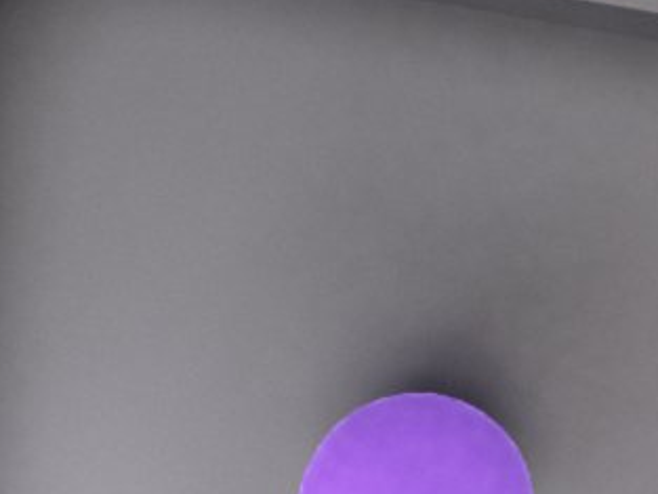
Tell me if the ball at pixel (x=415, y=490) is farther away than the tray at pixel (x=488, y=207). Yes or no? No
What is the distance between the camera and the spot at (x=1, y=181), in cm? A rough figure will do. About 26 centimeters
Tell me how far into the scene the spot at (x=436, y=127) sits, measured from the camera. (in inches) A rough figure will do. About 9 inches
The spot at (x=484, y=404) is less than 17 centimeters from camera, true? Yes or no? No
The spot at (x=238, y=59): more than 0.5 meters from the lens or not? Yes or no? No
